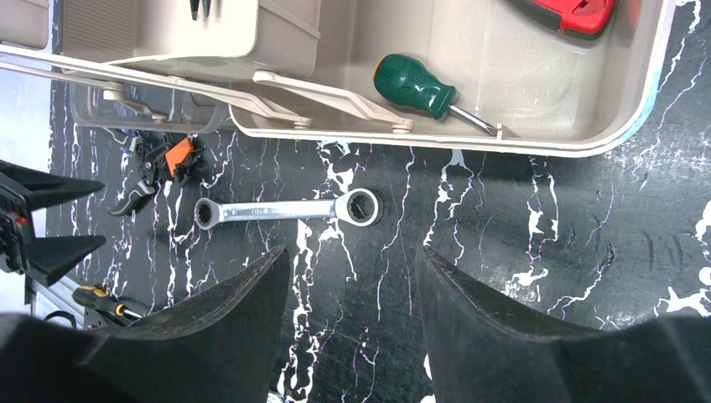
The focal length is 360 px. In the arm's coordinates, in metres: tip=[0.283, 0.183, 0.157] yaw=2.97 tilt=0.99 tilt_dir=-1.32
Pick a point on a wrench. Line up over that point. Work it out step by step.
Wrench: pixel (356, 207)
Going straight down, the gripper lands at: (453, 229)
Error right in the picture ≈ -0.082 m
Error up in the picture ≈ 0.016 m
Picture right, in the arm's axes = (cos(yaw), sin(yaw)) = (cos(2.97), sin(2.97)) = (-0.985, 0.171)
Picture up, in the arm's axes = (-sin(yaw), cos(yaw)) = (-0.171, -0.985)
Move = error right * picture right + error up * picture up = -0.082 * (-0.985, 0.171) + 0.016 * (-0.171, -0.985) = (0.078, -0.030) m
New position = tip + move = (0.283, 0.183) + (0.078, -0.030) = (0.361, 0.153) m
Length of the move = sqrt(0.078^2 + (-0.030)^2) = 0.084 m
Lined up to begin with (within 0.02 m)? 0.084 >= 0.02, so no
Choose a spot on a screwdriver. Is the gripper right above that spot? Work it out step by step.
Screwdriver: pixel (408, 86)
Going straight down, the gripper lands at: (453, 229)
Error right in the picture ≈ -0.021 m
Error up in the picture ≈ 0.101 m
Picture right, in the arm's axes = (cos(yaw), sin(yaw)) = (cos(2.97), sin(2.97)) = (-0.985, 0.171)
Picture up, in the arm's axes = (-sin(yaw), cos(yaw)) = (-0.171, -0.985)
Move = error right * picture right + error up * picture up = -0.021 * (-0.985, 0.171) + 0.101 * (-0.171, -0.985) = (0.003, -0.103) m
New position = tip + move = (0.283, 0.183) + (0.003, -0.103) = (0.286, 0.080) m
Length of the move = sqrt(0.003^2 + (-0.103)^2) = 0.103 m
Lined up (within 0.02 m)? 0.103 >= 0.02, so no
